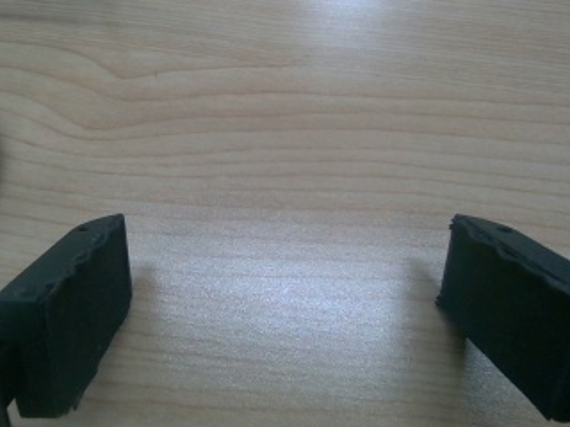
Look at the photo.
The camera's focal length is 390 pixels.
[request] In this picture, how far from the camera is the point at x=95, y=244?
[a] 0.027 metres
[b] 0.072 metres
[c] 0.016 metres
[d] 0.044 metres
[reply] [b] 0.072 metres
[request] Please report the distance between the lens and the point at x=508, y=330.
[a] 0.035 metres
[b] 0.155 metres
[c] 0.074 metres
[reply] [c] 0.074 metres
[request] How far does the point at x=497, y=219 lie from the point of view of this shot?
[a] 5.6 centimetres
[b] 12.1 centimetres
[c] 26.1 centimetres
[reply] [b] 12.1 centimetres
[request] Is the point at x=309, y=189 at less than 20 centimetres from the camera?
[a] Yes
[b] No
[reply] [a] Yes
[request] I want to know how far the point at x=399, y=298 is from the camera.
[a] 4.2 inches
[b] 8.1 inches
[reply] [a] 4.2 inches
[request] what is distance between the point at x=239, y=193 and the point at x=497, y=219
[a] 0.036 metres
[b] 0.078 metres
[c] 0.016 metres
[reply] [b] 0.078 metres
